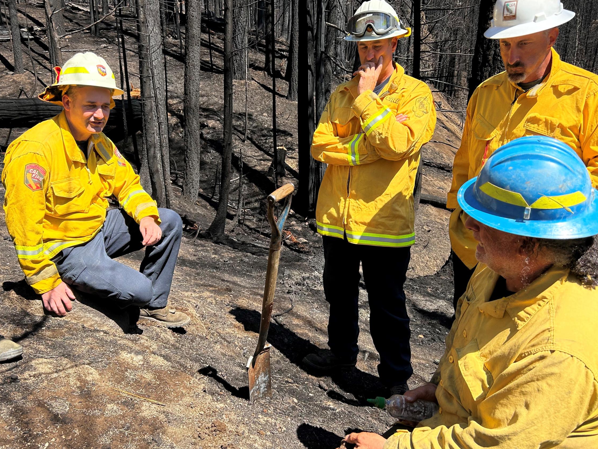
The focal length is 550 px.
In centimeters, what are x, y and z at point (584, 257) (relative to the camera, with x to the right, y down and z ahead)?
(87, 10, 169)

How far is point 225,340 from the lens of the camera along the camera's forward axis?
12.7ft

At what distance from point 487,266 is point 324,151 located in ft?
5.29

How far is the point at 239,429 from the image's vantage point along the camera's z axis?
280 centimetres

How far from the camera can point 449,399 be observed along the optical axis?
2.04 m

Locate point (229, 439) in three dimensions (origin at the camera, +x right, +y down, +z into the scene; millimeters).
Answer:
(-342, 1053, 2684)

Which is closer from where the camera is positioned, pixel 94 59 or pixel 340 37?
pixel 94 59

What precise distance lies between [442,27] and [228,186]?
14.8 m

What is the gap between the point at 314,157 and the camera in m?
3.33

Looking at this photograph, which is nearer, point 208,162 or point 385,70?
point 385,70

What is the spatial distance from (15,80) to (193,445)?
47.3 ft

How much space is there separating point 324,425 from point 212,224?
5.41 meters

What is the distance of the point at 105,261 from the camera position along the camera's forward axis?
3.33m

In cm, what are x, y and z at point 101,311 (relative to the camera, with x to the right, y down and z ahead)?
(-129, 57, 360)

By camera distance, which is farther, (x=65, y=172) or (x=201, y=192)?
(x=201, y=192)

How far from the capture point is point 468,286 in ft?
7.66

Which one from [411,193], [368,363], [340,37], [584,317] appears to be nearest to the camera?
[584,317]

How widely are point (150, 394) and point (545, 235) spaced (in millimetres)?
2156

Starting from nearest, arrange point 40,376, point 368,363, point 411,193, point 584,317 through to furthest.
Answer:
1. point 584,317
2. point 40,376
3. point 411,193
4. point 368,363

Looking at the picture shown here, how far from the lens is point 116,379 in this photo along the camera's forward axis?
297 cm

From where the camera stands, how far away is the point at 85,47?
58.4 ft

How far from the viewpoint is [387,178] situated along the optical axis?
3.29 metres

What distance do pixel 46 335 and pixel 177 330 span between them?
2.76 ft
